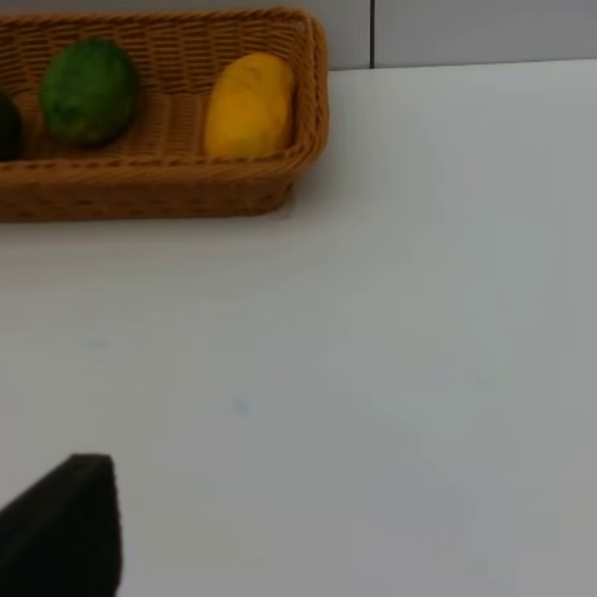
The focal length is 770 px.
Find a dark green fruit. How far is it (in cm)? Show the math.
Pixel: (89, 87)
Opposite edges: (89, 39), (89, 146)
Apparent size = 146 - 39 = 107 px
True size ~ 7.6 cm
Distance = focal length * true size / apparent size = 770 * 7.6 / 107 = 54.7 cm
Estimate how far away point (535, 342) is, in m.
0.455
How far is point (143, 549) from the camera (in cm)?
37.4
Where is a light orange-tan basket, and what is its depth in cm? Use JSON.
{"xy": [155, 172], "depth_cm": 47.2}
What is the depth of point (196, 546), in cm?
37.4
